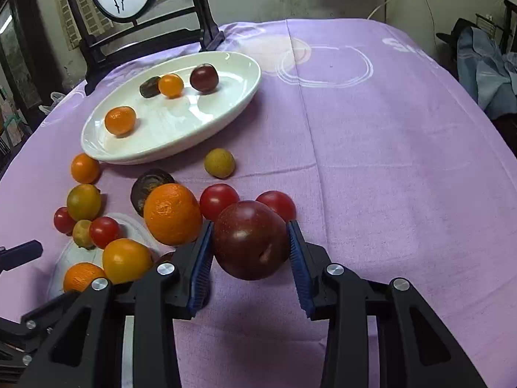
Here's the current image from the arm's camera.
In a horizontally flipped copy of this photo, which side of the round brown fruit at [251, 241] would the orange at [173, 216] be on: left or right?
right
To pass between the orange at [173, 216] and the round brown fruit at [251, 241] without going around either, which side of the orange at [173, 216] should the fingers skim past, left or right?
right
